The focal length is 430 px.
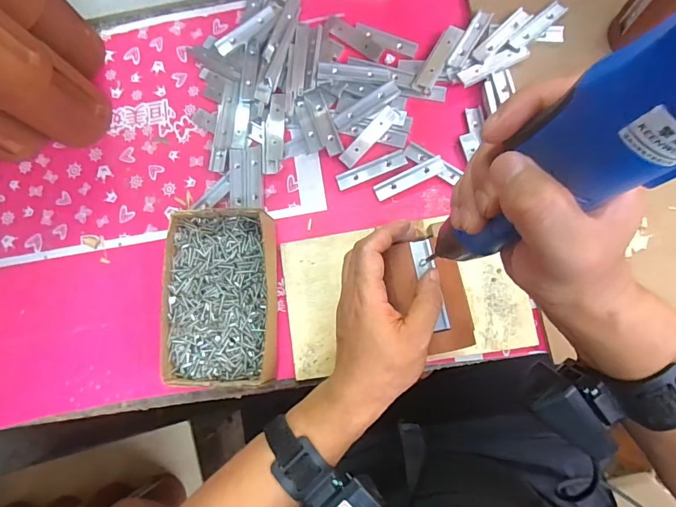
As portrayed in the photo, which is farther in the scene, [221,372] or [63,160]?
[63,160]

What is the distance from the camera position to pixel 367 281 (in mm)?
349

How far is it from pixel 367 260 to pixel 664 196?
0.316 meters

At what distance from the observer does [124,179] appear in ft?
1.657

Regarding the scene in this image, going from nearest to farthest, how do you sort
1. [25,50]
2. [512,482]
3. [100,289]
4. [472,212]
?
[472,212]
[25,50]
[512,482]
[100,289]

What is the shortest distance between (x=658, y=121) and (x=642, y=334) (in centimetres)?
14.5

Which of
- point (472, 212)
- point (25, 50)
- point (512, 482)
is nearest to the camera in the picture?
point (472, 212)

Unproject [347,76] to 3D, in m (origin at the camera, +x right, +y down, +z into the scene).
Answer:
(0.010, -0.198, 0.481)

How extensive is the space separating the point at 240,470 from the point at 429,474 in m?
0.198

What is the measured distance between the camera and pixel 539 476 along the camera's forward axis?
47.0cm

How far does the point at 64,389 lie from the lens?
467 millimetres

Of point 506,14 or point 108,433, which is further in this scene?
point 108,433

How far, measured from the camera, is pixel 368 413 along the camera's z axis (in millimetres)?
345

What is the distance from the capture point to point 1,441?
1.104 meters

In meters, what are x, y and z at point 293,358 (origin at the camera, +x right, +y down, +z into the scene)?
(-0.046, 0.109, 0.447)

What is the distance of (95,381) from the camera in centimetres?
47.0

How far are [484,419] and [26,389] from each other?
0.506 metres

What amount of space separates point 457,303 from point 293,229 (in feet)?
0.639

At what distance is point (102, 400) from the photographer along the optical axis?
18.28 inches

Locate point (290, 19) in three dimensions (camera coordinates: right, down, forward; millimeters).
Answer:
(-53, -259, 476)

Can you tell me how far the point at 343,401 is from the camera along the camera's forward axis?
0.342 meters

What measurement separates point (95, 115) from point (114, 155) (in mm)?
46

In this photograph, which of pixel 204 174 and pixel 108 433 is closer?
pixel 204 174
